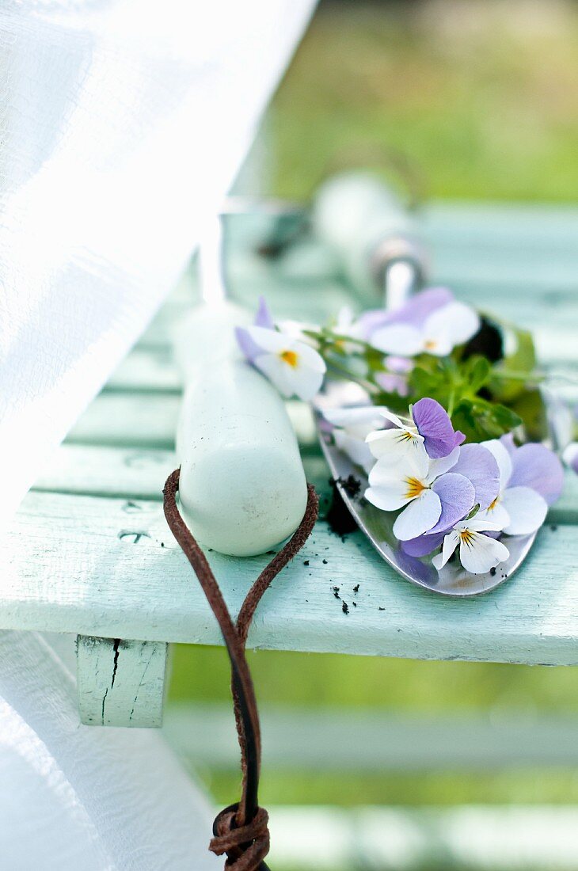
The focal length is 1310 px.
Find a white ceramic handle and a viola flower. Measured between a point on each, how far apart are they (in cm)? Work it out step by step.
White ceramic handle: at (234, 443), depth: about 33.7 cm
Viola flower: at (482, 489), depth: about 34.9 cm
Gap in the image plane: about 6.7 cm
Depth gap = 34.9 - 33.7 = 1.2 cm
Total distance = sqrt(gap in the image plane^2 + depth gap^2) = sqrt(6.7^2 + 1.2^2) = 6.8 cm
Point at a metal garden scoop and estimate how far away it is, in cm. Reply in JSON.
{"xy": [390, 275], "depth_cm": 50.6}
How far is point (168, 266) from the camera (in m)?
0.413
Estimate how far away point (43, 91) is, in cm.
35.8
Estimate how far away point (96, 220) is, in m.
0.376
